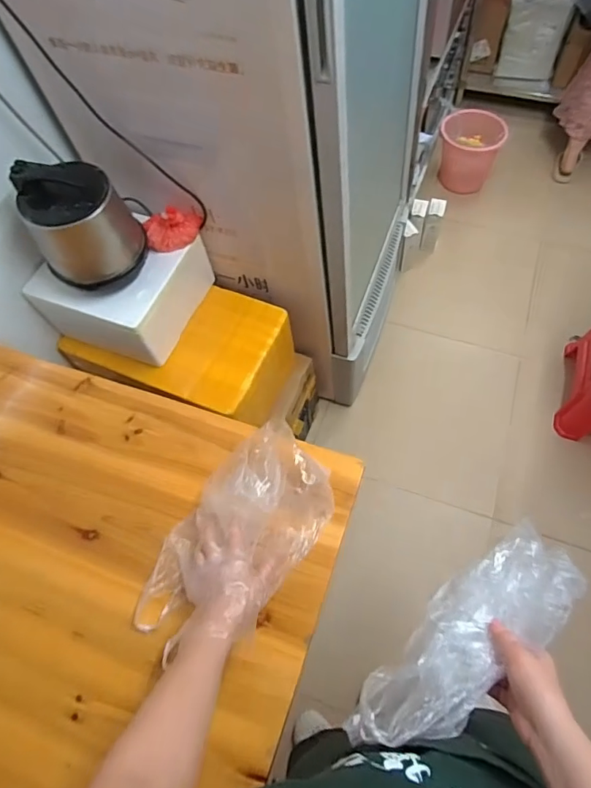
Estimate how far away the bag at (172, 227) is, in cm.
101.7
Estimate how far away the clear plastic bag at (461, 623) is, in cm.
54.1
